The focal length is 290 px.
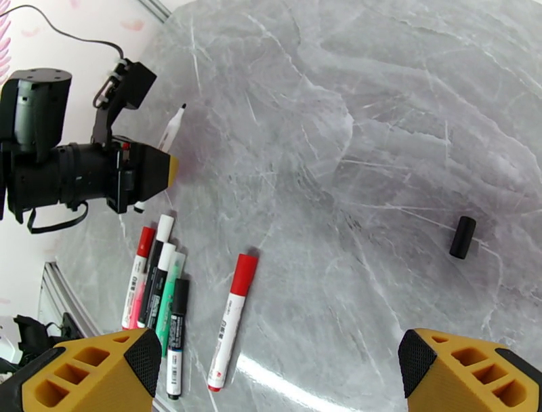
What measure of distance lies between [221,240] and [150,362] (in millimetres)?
213

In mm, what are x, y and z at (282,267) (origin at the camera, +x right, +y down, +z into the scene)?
(4, 53, 255)

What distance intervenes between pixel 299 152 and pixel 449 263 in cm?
17.6

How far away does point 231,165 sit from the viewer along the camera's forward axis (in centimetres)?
31.6

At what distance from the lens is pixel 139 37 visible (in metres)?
0.582

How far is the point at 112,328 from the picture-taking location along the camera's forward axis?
1.110 ft

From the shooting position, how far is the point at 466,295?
7.07 inches

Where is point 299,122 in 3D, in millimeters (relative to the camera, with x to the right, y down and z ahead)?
(21, -88, 292)

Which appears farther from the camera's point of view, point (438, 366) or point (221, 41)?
point (221, 41)

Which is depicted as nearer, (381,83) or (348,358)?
(348,358)

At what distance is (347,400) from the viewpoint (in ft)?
0.637

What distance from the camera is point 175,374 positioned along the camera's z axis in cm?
25.8

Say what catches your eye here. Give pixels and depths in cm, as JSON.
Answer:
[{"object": "lone red-capped white pen", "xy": [232, 318], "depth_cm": 24.7}, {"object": "short black plastic cap", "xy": [463, 237], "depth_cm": 18.3}]

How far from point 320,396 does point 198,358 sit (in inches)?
5.36

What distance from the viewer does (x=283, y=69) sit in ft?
1.068

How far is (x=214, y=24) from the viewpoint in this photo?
17.42 inches

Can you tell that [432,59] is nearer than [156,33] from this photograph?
Yes

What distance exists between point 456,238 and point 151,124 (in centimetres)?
44.6
